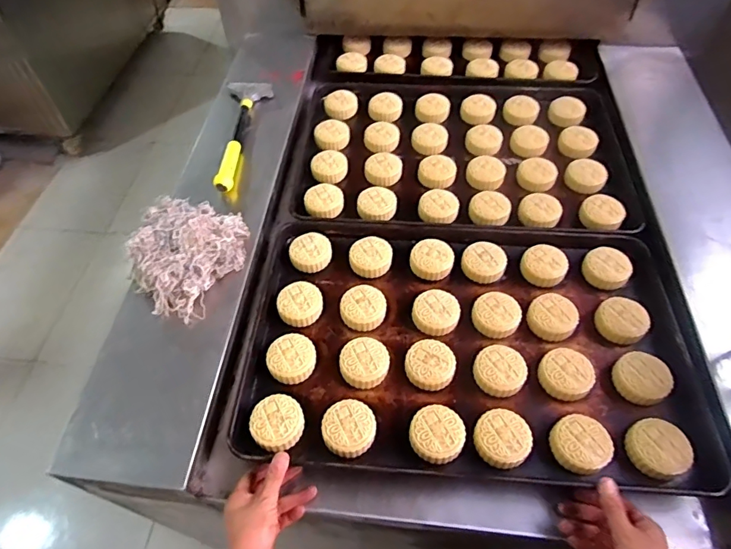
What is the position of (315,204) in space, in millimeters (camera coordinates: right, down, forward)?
(-88, -121, 829)

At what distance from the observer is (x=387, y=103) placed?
3.266ft

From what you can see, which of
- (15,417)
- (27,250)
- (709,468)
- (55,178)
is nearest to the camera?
(709,468)

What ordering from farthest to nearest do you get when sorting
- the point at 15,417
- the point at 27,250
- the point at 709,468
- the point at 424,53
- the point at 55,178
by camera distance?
the point at 55,178 > the point at 27,250 > the point at 15,417 > the point at 424,53 > the point at 709,468

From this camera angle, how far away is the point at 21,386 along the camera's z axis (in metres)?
1.566

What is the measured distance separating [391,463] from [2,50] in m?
2.292

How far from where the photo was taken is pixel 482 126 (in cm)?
93.6

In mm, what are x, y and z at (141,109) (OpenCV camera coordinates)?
(-1160, -847, 2430)

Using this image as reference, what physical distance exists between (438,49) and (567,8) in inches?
10.98

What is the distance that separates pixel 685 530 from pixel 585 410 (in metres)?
0.178

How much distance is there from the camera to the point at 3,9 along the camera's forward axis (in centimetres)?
179.2

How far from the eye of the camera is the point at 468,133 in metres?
0.942

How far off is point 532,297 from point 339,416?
0.363m

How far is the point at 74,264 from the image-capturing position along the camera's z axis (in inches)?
73.19

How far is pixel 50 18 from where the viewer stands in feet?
6.867

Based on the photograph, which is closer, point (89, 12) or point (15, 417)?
point (15, 417)

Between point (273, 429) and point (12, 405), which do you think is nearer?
point (273, 429)

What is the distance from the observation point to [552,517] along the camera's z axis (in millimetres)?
579

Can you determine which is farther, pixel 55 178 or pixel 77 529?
pixel 55 178

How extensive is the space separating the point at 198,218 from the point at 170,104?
2.015 meters

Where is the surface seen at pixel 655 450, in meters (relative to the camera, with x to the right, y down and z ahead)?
(0.347, 0.211, 0.573)

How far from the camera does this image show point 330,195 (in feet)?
2.745

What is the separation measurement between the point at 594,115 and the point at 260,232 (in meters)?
0.703
